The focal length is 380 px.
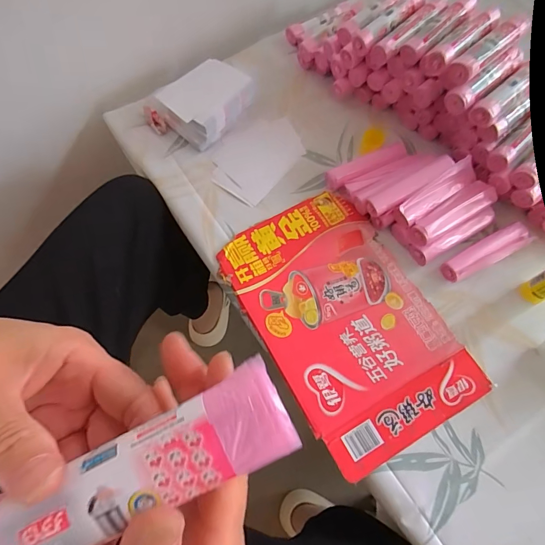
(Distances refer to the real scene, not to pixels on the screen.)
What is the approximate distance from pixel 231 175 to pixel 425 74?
0.288 m

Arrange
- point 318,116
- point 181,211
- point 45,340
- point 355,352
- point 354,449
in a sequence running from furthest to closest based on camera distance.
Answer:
point 318,116 > point 181,211 > point 355,352 > point 354,449 > point 45,340

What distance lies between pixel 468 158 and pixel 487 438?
327mm

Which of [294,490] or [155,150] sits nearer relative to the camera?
[155,150]

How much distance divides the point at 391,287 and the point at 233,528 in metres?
0.378

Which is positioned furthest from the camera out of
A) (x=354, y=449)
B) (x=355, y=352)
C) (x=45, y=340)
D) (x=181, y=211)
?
(x=181, y=211)

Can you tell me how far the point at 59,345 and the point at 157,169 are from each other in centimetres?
42.5

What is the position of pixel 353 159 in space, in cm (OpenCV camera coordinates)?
(11.6, -16.1, 54.5)

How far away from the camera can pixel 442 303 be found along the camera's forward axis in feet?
1.562

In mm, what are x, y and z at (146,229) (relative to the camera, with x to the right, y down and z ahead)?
(-180, -62, 545)

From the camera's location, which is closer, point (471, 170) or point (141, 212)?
point (471, 170)

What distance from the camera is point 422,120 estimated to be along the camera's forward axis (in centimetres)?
54.4

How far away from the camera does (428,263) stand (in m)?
0.492

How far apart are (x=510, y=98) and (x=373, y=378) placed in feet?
1.206

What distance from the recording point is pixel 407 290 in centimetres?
47.8

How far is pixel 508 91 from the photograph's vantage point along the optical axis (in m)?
0.451

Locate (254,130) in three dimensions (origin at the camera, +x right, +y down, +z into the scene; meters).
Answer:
(-0.028, -0.215, 0.578)

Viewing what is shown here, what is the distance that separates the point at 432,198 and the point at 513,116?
5.60 inches

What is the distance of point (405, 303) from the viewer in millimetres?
472

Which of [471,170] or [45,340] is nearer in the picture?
[45,340]

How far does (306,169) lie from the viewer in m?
0.553

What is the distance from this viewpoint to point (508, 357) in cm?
44.6

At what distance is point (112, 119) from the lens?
590 mm
